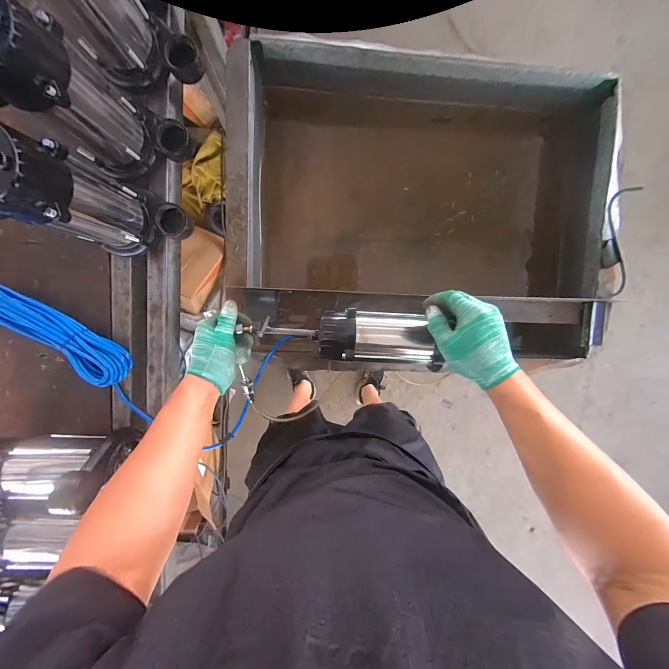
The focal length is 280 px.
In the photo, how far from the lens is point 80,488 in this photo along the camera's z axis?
1.319 ft

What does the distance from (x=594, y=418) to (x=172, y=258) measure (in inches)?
71.66

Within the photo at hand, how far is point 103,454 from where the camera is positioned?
0.45 m

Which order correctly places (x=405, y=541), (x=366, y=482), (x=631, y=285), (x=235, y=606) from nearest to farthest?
1. (x=235, y=606)
2. (x=405, y=541)
3. (x=366, y=482)
4. (x=631, y=285)

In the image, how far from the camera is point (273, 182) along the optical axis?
663mm

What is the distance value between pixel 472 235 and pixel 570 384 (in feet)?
3.73

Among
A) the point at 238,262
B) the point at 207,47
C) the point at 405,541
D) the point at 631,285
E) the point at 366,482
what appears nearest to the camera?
the point at 405,541

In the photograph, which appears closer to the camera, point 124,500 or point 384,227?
point 124,500

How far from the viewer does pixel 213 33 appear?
2.086ft

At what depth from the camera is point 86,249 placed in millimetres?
499

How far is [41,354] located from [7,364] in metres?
0.06

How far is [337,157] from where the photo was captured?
2.260 feet

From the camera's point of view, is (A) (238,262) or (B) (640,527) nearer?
(B) (640,527)

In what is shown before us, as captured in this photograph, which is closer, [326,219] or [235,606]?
[235,606]

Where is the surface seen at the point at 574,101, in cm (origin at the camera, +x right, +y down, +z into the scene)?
(51.1, -49.5, 59.9)

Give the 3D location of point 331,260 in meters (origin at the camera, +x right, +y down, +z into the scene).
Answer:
(-0.007, -0.191, 0.725)

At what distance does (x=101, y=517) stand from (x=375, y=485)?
29.9cm

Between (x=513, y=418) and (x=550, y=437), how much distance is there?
1.56 inches

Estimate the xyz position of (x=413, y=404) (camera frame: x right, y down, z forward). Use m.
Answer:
(0.380, 0.338, 1.356)

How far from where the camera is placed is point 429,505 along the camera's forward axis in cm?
33.0

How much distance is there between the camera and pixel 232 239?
20.25 inches

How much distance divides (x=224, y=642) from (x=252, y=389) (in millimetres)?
381

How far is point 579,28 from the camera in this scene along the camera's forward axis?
1128mm
